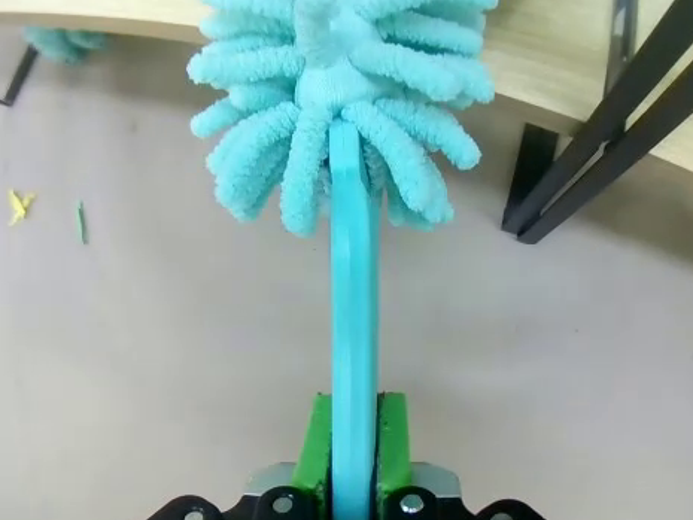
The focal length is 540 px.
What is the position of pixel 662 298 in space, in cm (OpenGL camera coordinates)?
(20.2, -2.2, -30.4)

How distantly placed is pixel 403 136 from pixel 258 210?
0.04 m

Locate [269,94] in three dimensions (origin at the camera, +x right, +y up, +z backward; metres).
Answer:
(-0.019, 0.040, -0.125)

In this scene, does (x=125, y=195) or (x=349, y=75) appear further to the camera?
(x=125, y=195)

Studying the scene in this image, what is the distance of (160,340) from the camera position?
336 mm

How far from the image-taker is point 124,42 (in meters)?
0.37

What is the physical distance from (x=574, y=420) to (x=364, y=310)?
0.24 m

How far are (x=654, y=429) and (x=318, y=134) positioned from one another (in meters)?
0.30

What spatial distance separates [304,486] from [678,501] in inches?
12.10

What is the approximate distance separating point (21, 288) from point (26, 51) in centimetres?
20.4

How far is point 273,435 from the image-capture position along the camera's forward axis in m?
0.32

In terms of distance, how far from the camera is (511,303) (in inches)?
12.39

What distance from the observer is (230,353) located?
329 mm

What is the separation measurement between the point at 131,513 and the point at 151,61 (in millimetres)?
323

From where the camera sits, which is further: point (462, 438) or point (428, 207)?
point (462, 438)

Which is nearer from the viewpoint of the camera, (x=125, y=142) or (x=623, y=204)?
(x=623, y=204)

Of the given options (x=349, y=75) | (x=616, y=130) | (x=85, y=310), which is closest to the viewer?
(x=349, y=75)

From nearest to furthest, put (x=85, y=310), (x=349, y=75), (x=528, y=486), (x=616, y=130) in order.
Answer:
(x=349, y=75)
(x=616, y=130)
(x=528, y=486)
(x=85, y=310)

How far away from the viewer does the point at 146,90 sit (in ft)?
1.19

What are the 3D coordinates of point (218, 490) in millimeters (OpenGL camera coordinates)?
(-83, -148, -319)

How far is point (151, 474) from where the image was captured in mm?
325

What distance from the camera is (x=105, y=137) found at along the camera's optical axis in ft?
1.18

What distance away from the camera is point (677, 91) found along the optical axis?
11.5 centimetres
